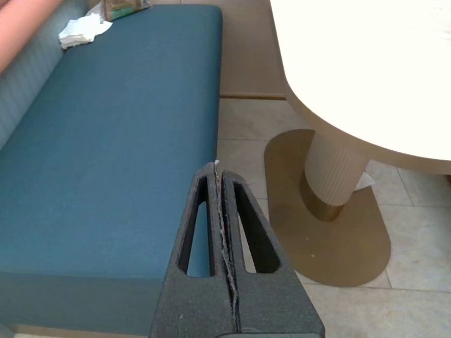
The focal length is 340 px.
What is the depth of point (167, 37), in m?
1.129
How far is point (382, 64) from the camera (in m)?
0.446
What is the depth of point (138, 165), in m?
0.731
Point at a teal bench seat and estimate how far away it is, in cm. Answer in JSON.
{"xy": [53, 251], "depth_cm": 59.7}
